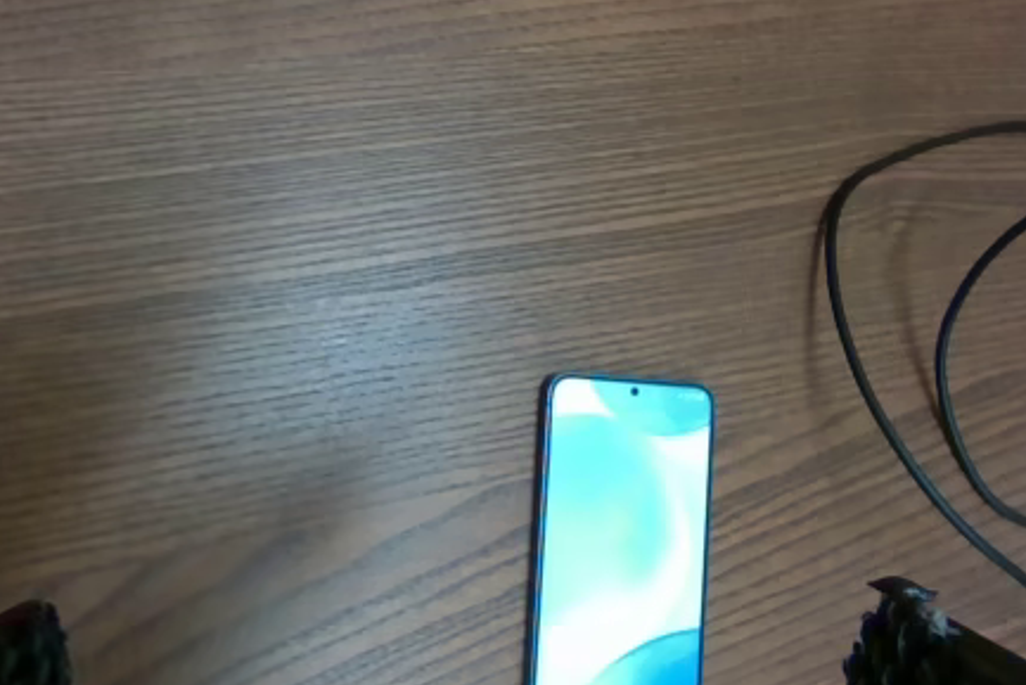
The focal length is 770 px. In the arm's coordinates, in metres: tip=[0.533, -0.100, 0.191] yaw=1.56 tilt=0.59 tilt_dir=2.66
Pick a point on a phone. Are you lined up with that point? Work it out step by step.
Phone: at (624, 439)
Where the gripper would land: (285, 493)
Gap right in the picture ≈ 0.133 m
Gap up in the picture ≈ 0.019 m
Picture right, in the arm's axes = (cos(yaw), sin(yaw)) = (cos(1.56), sin(1.56)) = (0.011, 1.000)
Picture up, in the arm's axes = (-sin(yaw), cos(yaw)) = (-1.000, 0.011)
Move = gap right * picture right + gap up * picture up = 0.133 * (0.011, 1.000) + 0.019 * (-1.000, 0.011) = (-0.018, 0.133) m
Target = tip + move = (0.533, -0.100) + (-0.018, 0.133) = (0.515, 0.033) m
Distance to move = sqrt((-0.018)^2 + 0.133^2) = 0.134 m
Lined up (within 0.02 m)? 0.134 >= 0.02, so no
